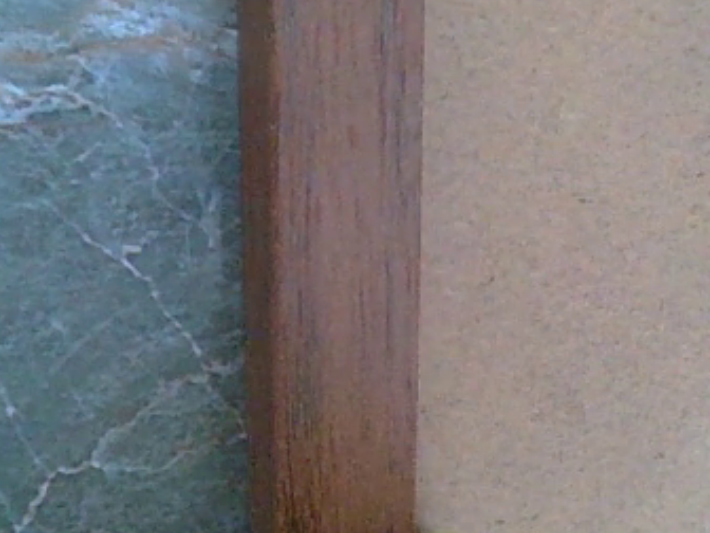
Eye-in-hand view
Distance of the spot at x=679, y=218 from the lens in centimeters? Number only. -> 10.8
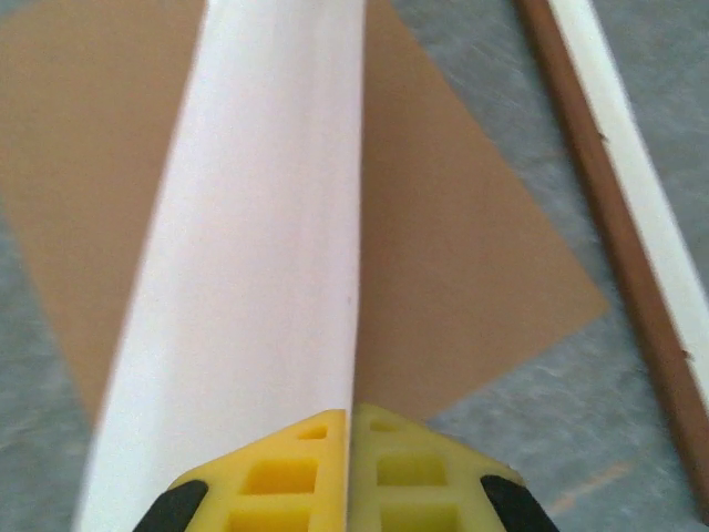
Distance of the spot at x=228, y=77 from the lens in centimeters? Number only. -> 30.1
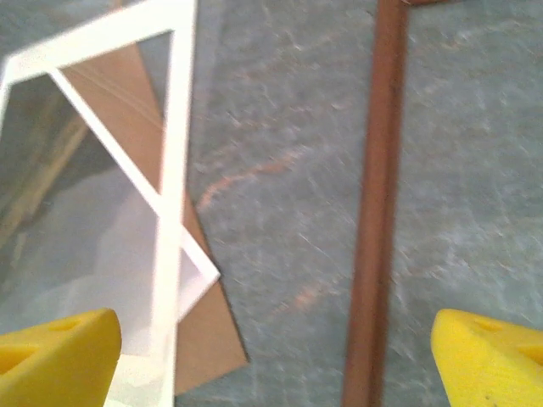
Distance of the spot at x=246, y=37 from the lens in centimeters? Number only. -> 29.4
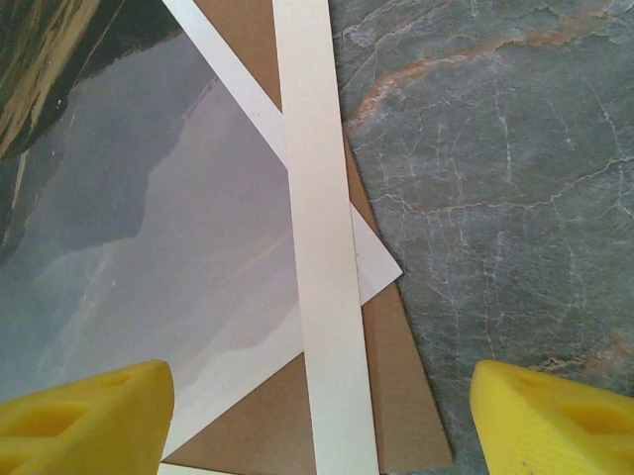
Distance of the spot at x=575, y=278 from the lens in centimeters? Number only. -> 11.5
